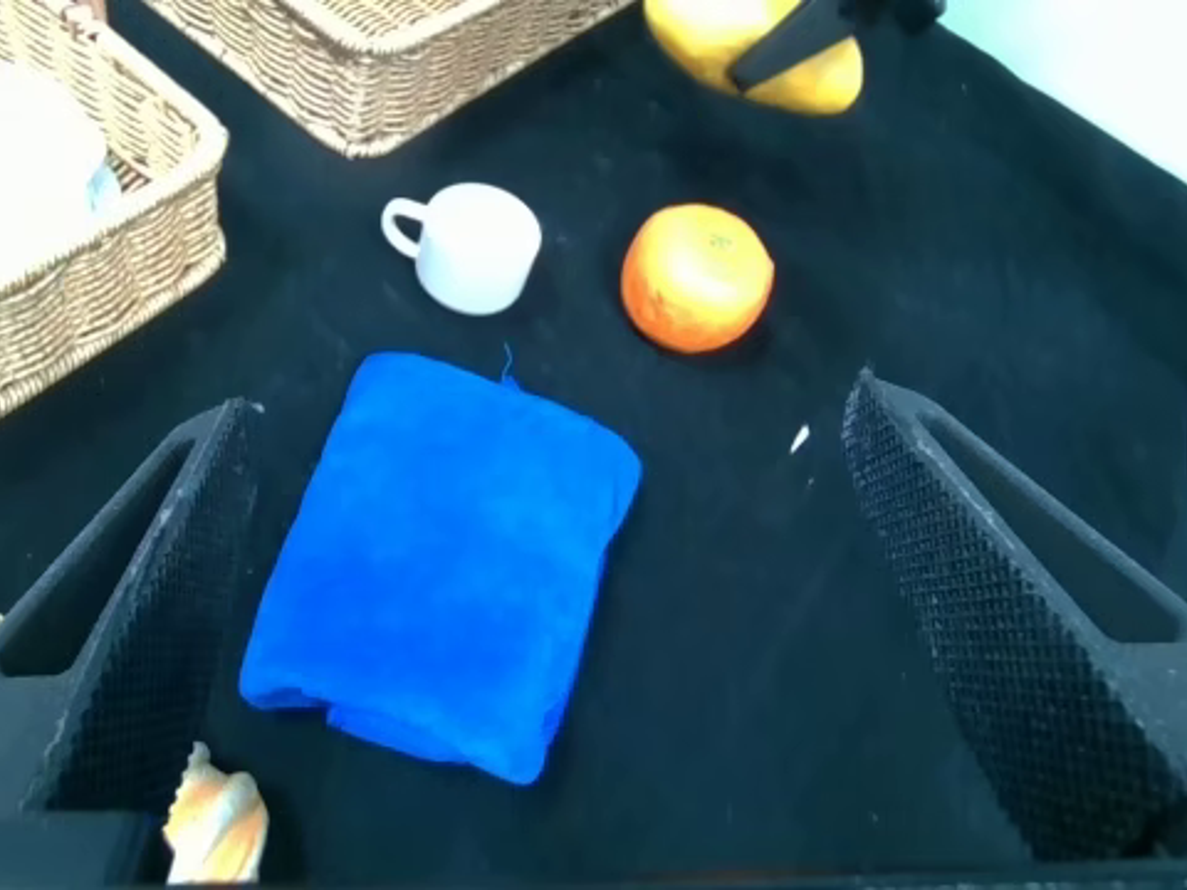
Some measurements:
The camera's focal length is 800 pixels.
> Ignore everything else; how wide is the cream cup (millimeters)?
62
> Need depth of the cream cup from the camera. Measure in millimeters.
366
